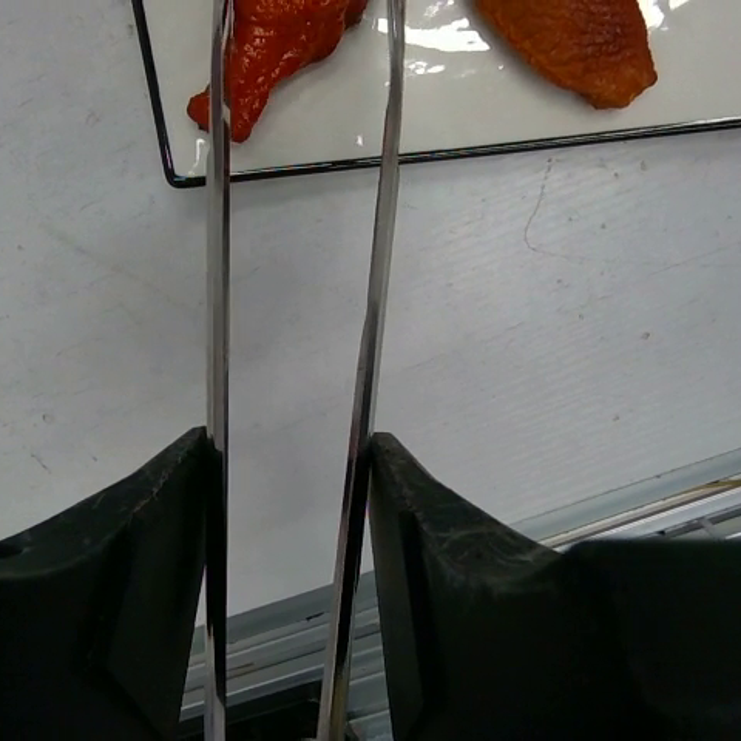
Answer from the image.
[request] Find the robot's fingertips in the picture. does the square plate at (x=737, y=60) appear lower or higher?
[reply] higher
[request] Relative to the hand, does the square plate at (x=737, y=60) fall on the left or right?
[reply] right
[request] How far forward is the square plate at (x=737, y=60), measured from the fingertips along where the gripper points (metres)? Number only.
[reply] 0.113
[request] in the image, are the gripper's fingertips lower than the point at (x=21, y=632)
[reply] no
